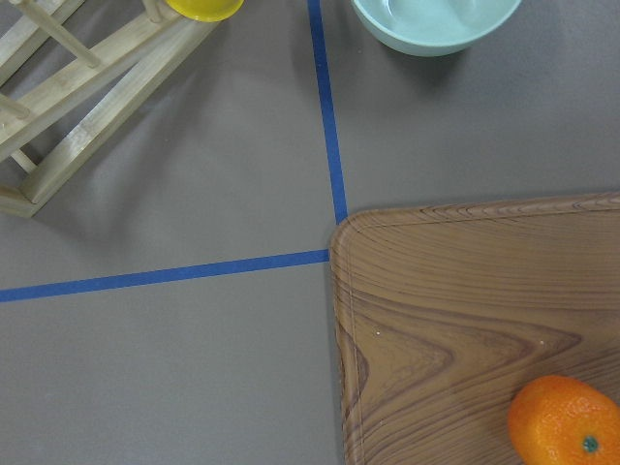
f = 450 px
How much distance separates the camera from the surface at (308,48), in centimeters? 37.4 cm
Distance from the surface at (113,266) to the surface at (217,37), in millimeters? 209 mm
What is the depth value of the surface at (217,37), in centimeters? 37.9 cm
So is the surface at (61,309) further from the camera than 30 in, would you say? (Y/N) N
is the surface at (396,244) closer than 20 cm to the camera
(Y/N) N
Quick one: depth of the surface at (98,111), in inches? 14.1 in
